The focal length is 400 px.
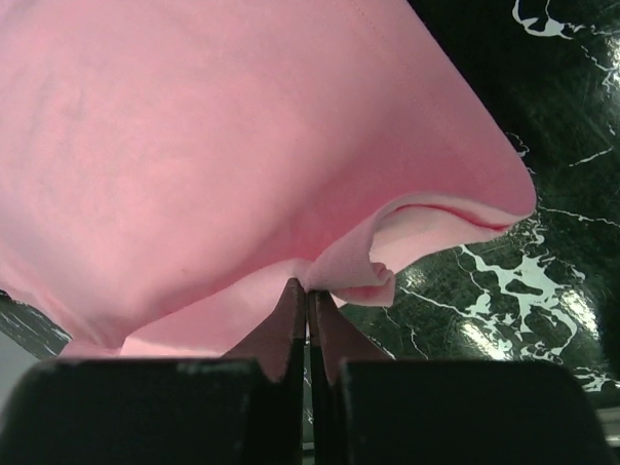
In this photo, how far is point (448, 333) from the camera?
0.257 m

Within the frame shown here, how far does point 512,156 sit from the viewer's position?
0.172 metres

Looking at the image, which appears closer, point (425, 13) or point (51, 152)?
point (425, 13)

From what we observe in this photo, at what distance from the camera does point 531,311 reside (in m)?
0.219

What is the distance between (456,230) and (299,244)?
0.109 m

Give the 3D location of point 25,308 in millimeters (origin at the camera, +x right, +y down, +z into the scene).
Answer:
(-435, 116, 608)

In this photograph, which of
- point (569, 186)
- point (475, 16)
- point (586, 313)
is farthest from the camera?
point (586, 313)

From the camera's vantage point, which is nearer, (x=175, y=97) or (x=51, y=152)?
(x=175, y=97)

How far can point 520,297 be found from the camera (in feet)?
0.708

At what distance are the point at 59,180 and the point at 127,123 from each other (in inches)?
4.90

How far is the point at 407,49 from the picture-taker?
6.50 inches

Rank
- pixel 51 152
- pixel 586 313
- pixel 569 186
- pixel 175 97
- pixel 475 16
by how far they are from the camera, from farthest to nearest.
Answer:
pixel 51 152, pixel 175 97, pixel 586 313, pixel 569 186, pixel 475 16

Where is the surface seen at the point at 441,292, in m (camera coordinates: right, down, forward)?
(0.078, 0.035, 0.238)

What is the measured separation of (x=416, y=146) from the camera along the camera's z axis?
7.44 inches

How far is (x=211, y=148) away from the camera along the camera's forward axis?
243 millimetres

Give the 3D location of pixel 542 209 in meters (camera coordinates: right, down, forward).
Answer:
(0.106, -0.010, 0.182)

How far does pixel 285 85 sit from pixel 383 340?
7.36 inches

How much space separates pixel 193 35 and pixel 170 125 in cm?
6.1

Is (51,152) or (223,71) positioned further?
(51,152)

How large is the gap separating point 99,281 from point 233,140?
0.292 meters

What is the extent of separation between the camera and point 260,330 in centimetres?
9.6

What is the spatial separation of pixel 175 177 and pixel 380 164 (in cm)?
14.5

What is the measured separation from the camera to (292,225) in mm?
256
